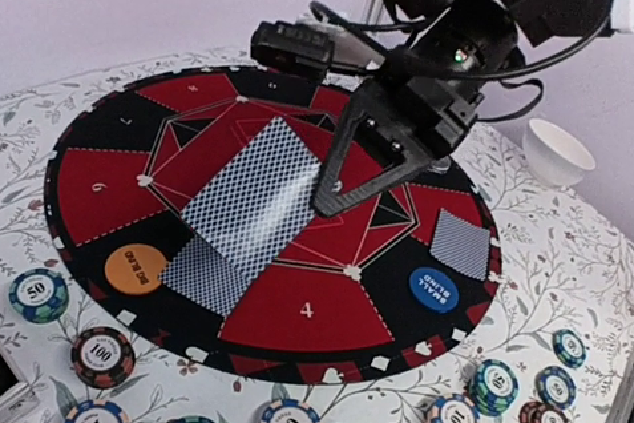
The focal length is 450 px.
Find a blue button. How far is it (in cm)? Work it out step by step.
Location: (432, 286)
Edges: (415, 270), (452, 308)
Apparent size = √((452 − 415)² + (308 − 270)²) = 53 px
Real size ≈ 4.7 cm
Distance from the camera = focal length × real size ÷ apparent size = 450 × 4.7 ÷ 53 = 39.9 cm
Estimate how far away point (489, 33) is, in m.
0.255
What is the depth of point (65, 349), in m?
0.282
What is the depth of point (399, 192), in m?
0.470
